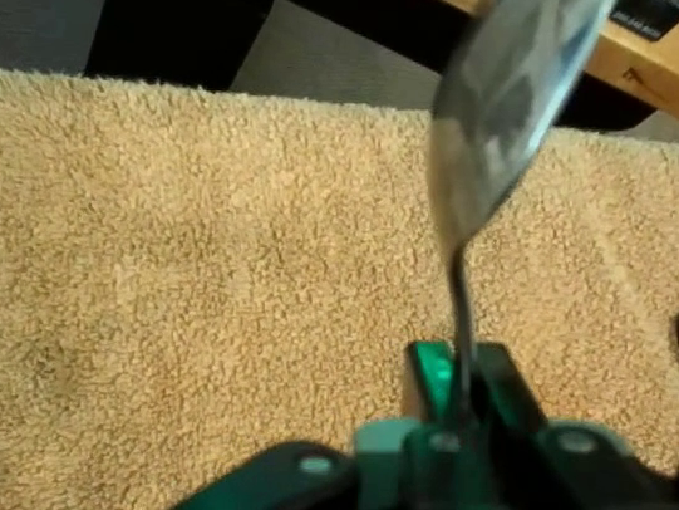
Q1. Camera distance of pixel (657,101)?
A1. ~56.4 cm

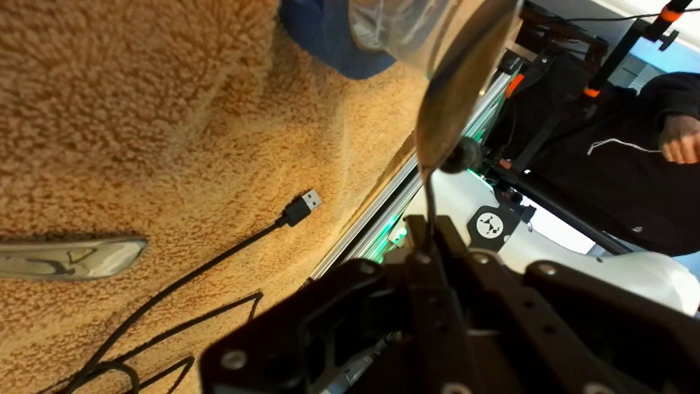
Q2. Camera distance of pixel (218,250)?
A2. ~23.2 cm

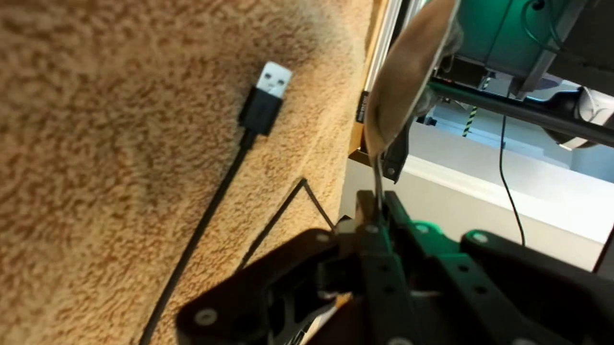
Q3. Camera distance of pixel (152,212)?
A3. ~12.1 cm

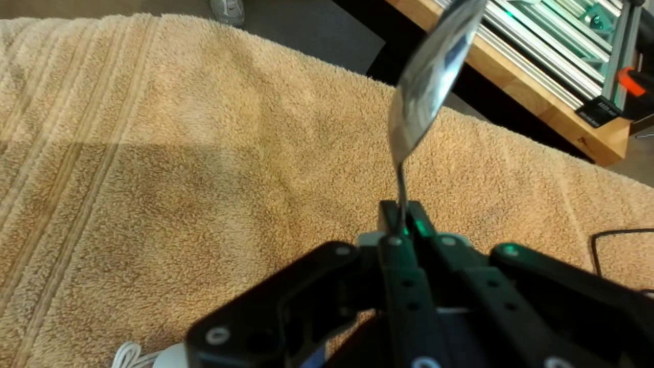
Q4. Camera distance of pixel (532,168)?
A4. ~38.2 cm

